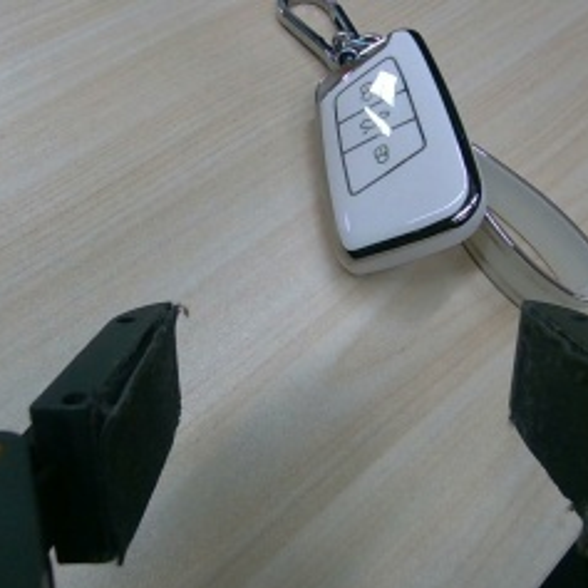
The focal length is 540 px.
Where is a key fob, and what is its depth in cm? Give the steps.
Pixel: (398, 155)
Opposite edges: (325, 166), (462, 131)
Apparent size = sqrt((462 - 325)^2 + (166 - 131)^2) = 141 px
Physical size ≈ 3.7 cm
Distance = focal length * physical size / apparent size = 540 * 3.7 / 141 = 14.2 cm
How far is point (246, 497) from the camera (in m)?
0.124
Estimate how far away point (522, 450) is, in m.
0.135
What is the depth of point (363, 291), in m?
0.148
